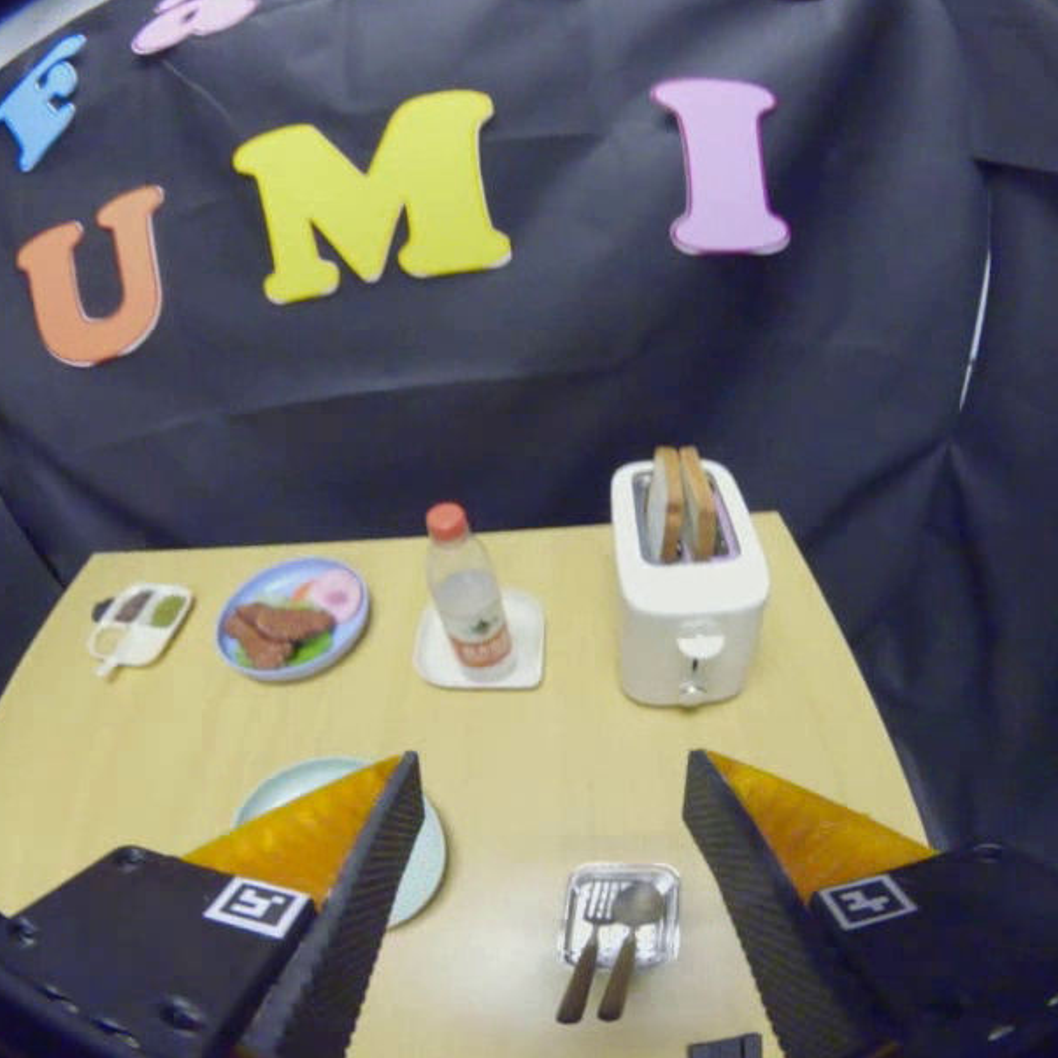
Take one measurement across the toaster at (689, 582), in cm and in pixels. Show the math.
Real span: about 11.5 cm
Edges: (620, 587), (767, 578)
Span in pixels = sqrt((767 - 620)^2 + (587 - 578)^2) = 147 px
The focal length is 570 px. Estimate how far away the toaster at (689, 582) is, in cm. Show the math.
Distance from the camera = focal length * real span / span in pixels = 570 * 11.5 / 147 = 44.6 cm
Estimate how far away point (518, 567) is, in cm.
71.5
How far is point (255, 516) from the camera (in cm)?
83.2
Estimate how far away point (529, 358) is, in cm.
68.6
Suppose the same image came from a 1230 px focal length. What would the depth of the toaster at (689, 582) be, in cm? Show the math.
Distance from the camera = focal length * real span / span in pixels = 1230 * 11.5 / 147 = 96.2 cm
